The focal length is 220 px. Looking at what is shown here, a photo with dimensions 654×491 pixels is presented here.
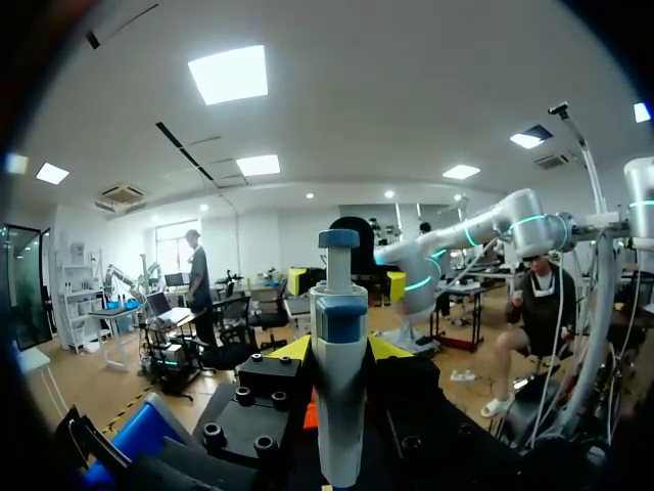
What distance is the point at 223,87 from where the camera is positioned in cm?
114.9

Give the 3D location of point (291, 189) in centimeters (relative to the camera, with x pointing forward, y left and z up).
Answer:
(399.7, 88.1, 128.1)

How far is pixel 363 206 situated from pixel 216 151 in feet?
13.324

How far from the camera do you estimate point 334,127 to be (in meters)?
2.198

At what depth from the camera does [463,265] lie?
445.8 cm

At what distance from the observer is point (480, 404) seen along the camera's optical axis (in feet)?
3.488

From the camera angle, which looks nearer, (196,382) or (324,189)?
(196,382)

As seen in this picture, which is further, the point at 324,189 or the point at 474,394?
the point at 324,189

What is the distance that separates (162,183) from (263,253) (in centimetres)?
292.8

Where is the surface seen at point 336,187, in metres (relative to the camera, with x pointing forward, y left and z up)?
(4.186, 0.013, 1.363)

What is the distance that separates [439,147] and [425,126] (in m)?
0.707

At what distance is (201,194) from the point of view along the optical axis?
3.317 m

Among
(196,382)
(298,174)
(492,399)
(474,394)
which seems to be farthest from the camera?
(298,174)

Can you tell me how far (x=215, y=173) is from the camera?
2792mm

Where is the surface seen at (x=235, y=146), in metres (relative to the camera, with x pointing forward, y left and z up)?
(2.230, 1.261, 1.354)

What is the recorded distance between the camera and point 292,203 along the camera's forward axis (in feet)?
16.093

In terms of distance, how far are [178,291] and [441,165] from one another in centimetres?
637.7

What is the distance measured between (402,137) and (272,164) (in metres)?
1.871

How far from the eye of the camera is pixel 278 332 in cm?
323.9

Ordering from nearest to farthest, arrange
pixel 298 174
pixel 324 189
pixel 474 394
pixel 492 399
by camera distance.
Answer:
pixel 492 399 → pixel 474 394 → pixel 298 174 → pixel 324 189

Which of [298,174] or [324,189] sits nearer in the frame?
[298,174]

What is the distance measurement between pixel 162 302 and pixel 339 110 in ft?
8.780

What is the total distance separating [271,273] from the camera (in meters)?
4.063
